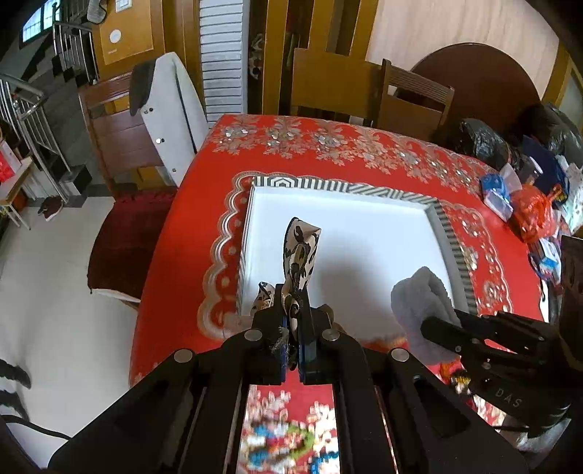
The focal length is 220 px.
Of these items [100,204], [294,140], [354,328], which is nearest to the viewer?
[354,328]

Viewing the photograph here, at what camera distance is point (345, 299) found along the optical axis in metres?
0.266

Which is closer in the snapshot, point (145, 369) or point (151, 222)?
point (145, 369)

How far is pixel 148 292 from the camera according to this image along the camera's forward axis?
9.64 inches

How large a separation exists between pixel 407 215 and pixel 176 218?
383 mm

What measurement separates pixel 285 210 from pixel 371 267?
5.91 inches

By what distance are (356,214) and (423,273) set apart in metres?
0.200

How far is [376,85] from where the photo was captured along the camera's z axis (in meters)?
0.720

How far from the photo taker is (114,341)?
77.5cm

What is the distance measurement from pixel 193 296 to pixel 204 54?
0.979 metres

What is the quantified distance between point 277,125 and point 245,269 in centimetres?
37.4

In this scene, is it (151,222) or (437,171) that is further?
(151,222)

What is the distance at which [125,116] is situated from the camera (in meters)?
0.539

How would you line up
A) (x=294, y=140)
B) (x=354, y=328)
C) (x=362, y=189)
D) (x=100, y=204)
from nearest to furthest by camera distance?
1. (x=354, y=328)
2. (x=362, y=189)
3. (x=294, y=140)
4. (x=100, y=204)

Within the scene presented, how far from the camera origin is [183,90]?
0.547 meters

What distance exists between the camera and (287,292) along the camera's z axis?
10.5cm

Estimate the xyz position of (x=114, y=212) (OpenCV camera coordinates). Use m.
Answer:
(-0.681, -0.103, 0.683)

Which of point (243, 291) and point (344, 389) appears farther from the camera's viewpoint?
point (243, 291)

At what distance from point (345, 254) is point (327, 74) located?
815 mm

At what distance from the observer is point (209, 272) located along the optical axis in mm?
271

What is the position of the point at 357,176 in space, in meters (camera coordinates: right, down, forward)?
(0.131, -0.118, 0.403)

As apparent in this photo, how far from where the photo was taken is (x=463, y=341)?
0.346ft

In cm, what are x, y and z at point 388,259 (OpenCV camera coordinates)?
(14.5, 3.1, 30.4)
